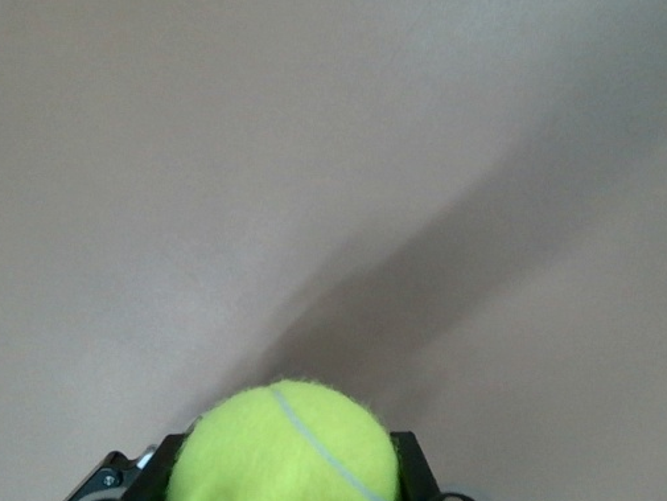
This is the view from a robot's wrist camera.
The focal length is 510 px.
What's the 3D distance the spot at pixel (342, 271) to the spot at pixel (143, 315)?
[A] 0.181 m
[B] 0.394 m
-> [A] 0.181 m
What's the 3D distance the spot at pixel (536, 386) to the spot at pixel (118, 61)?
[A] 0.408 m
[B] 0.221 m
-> [A] 0.408 m
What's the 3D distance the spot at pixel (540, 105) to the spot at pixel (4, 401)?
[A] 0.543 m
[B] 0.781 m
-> [A] 0.543 m
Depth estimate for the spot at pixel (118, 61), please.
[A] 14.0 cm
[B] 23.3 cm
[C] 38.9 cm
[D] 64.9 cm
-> [C] 38.9 cm
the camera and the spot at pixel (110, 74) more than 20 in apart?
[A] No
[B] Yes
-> [A] No
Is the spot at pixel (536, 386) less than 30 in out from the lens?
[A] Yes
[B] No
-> [A] Yes
